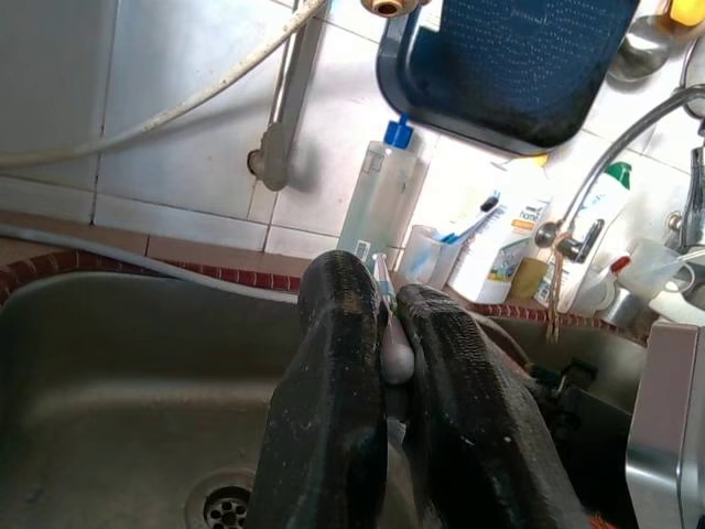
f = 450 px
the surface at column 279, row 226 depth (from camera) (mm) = 566
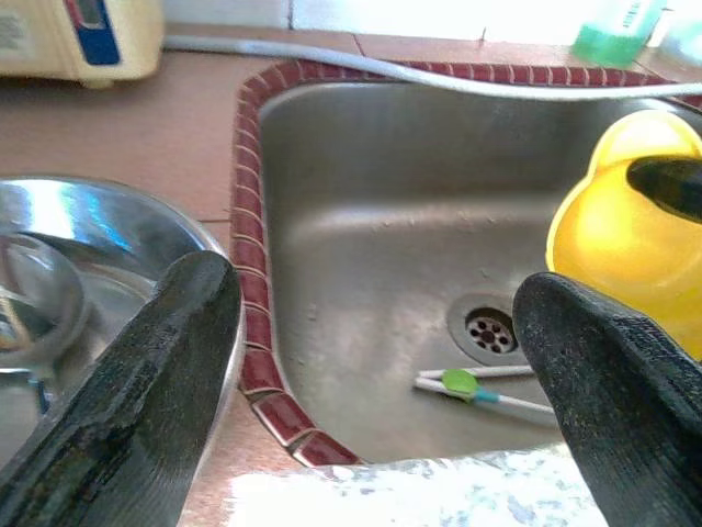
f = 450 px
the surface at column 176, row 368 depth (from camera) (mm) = 67
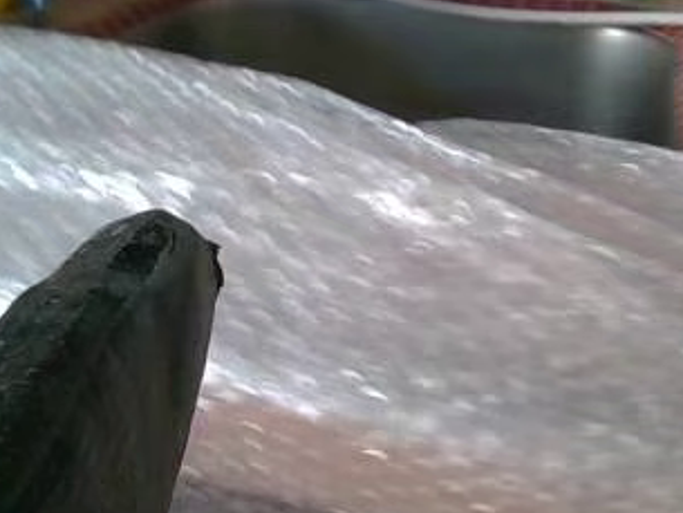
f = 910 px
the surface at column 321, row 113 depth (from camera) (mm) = 406
